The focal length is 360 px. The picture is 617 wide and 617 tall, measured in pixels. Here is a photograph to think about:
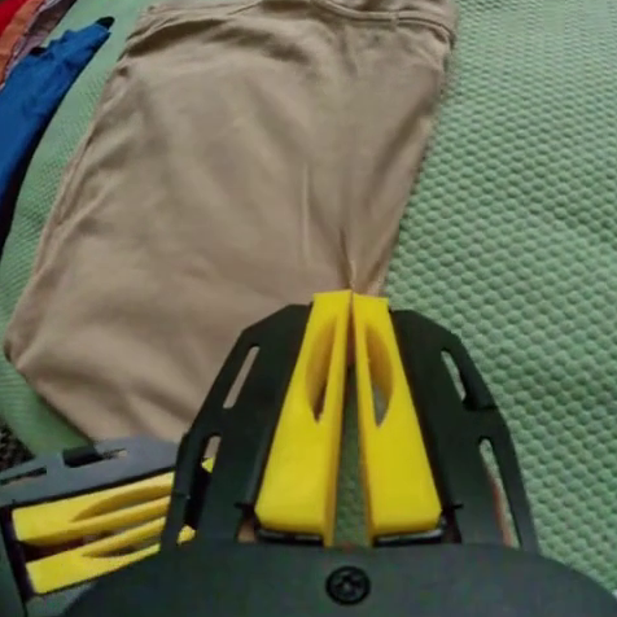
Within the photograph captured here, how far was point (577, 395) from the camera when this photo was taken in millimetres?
136

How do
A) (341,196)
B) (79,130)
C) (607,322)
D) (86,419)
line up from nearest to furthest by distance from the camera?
(607,322), (341,196), (86,419), (79,130)

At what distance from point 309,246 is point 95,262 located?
164mm

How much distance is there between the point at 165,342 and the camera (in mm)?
209

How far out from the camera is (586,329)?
0.14m

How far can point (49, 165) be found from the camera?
0.33m

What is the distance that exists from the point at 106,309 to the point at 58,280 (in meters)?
0.07

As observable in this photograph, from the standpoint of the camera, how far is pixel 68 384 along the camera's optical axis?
228 millimetres

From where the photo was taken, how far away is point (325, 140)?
0.643 feet

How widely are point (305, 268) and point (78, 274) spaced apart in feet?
0.59

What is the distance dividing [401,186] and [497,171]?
55mm

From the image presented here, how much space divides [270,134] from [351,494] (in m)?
0.21

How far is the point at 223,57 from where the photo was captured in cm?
22.9

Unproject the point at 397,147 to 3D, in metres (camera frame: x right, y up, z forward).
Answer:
(0.049, 0.093, 0.192)

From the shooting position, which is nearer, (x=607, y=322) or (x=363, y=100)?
(x=607, y=322)

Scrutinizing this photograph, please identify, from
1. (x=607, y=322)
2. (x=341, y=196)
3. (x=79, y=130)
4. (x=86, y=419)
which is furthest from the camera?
(x=79, y=130)

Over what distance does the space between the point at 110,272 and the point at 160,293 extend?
51mm

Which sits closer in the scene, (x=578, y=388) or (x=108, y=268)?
(x=578, y=388)

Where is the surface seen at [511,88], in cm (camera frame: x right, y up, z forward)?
(12.0, 13.7, 17.5)

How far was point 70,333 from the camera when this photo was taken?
0.24 metres

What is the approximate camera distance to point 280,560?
49mm

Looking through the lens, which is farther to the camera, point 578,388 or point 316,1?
point 316,1

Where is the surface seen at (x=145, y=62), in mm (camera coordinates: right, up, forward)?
(-149, 210, 260)
